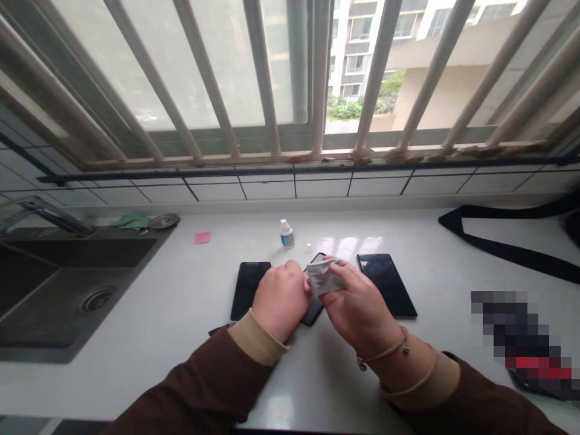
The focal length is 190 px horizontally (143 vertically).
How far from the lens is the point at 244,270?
16.21 inches

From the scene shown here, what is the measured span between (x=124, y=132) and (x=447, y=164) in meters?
0.772

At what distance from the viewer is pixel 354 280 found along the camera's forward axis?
265 millimetres

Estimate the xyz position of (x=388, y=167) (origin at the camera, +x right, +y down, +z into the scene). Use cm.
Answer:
(24.5, -16.5, 48.3)

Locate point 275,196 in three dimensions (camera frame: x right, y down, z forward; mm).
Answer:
(-41, -83, 566)

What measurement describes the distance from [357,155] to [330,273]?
360mm

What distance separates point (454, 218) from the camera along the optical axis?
0.527 meters

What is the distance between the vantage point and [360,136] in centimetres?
43.5

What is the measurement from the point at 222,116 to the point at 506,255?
0.729 meters

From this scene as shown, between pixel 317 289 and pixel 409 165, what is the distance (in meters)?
0.443

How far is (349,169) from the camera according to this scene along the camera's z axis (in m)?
0.488

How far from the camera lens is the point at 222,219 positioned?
2.012 ft

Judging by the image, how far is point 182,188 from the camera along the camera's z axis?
563mm

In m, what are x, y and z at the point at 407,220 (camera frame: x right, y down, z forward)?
(0.336, 0.013, 0.553)

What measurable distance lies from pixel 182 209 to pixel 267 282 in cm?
46.5

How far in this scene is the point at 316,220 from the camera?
0.570 m

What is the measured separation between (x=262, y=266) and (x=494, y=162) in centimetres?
63.7

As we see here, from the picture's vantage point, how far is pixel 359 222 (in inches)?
21.82
